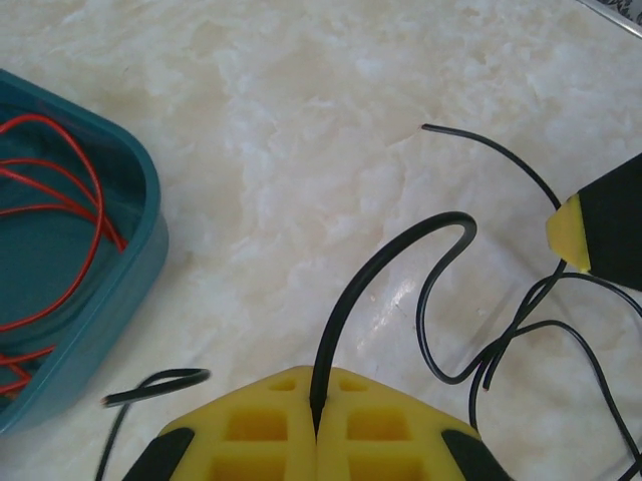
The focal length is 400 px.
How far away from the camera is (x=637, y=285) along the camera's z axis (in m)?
0.15

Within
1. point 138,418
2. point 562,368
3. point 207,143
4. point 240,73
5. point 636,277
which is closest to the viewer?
point 636,277

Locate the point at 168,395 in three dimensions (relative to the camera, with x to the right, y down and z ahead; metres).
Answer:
(-0.079, 0.082, 0.211)

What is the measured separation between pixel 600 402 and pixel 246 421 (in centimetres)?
23.8

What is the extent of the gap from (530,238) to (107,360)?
0.873 ft

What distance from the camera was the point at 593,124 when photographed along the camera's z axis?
29.0cm

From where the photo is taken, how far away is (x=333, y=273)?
0.24m

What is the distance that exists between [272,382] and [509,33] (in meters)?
0.35

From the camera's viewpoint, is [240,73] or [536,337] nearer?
[536,337]

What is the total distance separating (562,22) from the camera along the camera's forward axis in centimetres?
32.5

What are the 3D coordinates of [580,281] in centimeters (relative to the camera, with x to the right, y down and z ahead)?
(16.8, 2.4, 24.7)

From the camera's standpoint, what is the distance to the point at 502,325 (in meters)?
0.23

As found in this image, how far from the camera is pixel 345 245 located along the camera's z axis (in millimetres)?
247

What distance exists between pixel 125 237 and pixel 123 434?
0.357 feet

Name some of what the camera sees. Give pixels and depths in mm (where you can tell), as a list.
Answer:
- red cables (95, 200)
- black cable (371, 271)
- teal bin (120, 291): 174 mm

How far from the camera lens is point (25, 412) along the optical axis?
146mm

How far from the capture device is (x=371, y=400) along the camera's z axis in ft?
0.24
